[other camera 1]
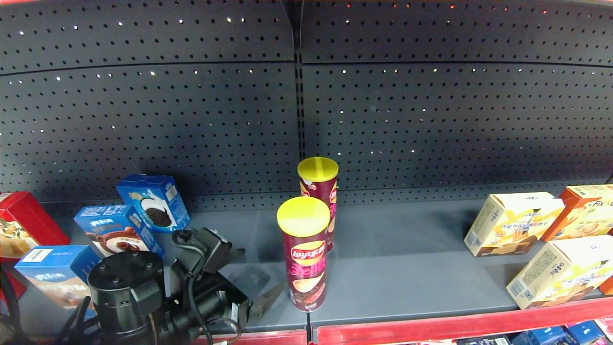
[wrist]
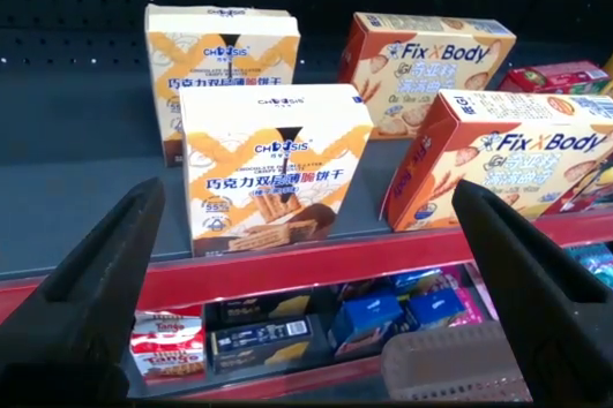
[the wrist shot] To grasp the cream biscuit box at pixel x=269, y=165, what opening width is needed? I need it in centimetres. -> Around 12 cm, I'd say.
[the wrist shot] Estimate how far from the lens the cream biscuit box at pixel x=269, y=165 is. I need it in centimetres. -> That's 24 cm.
